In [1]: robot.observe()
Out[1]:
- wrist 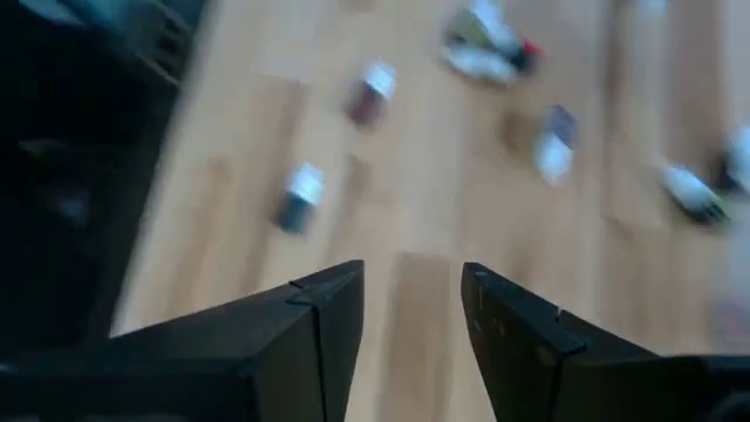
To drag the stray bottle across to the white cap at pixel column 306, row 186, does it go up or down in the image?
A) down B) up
A) down
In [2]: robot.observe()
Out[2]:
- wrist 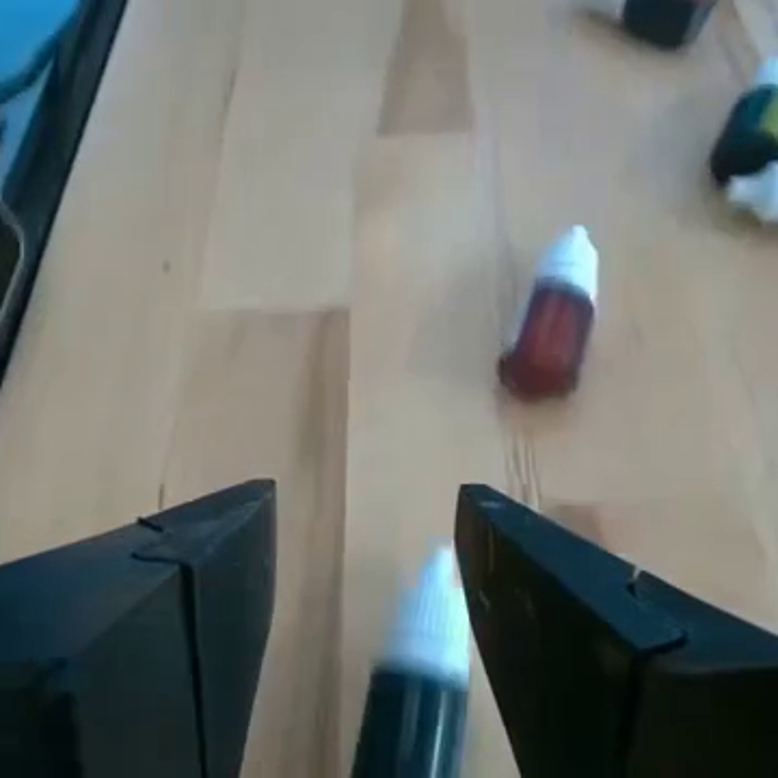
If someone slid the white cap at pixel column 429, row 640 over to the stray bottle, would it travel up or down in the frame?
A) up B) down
A) up
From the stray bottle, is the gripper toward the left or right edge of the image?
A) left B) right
A) left
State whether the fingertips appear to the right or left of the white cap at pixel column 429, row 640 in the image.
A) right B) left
B) left
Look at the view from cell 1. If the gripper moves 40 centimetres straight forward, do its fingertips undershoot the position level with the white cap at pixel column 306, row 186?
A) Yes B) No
B) No
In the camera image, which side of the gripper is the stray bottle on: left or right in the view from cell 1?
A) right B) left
B) left
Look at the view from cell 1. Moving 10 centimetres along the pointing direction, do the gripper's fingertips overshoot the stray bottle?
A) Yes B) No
B) No
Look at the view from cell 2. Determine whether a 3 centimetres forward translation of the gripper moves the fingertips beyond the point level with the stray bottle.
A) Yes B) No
B) No
